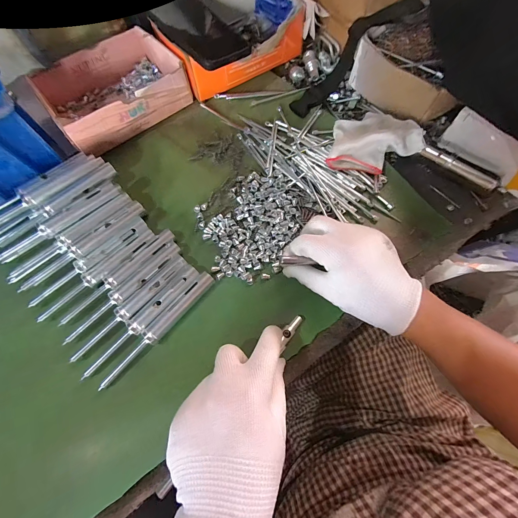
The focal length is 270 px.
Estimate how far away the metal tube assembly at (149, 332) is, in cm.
26.8
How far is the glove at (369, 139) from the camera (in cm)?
33.2
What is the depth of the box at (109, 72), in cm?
37.5
